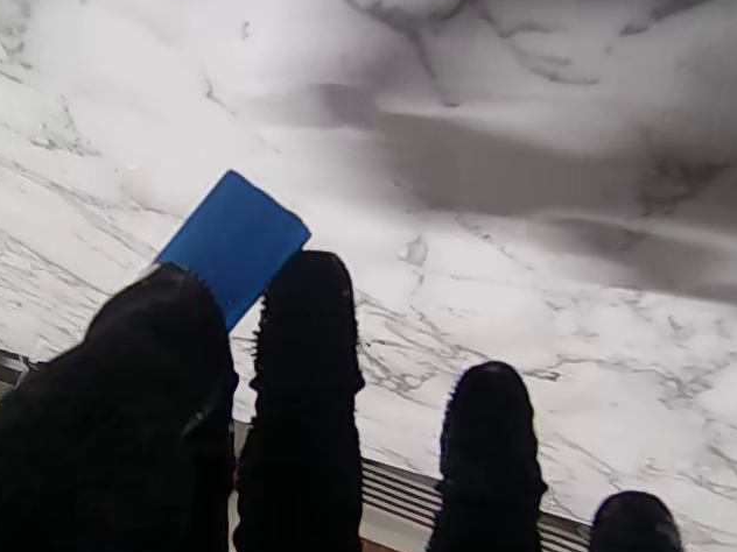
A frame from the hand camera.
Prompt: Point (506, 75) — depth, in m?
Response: 0.110 meters

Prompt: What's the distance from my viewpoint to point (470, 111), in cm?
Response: 12.0 centimeters

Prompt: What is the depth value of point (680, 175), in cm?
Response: 12.0 centimeters

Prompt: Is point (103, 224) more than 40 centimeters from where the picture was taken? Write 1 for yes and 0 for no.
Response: 0

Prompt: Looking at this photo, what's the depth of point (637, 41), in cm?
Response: 9.8 centimeters

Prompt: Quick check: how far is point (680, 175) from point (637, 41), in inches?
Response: 1.2 inches

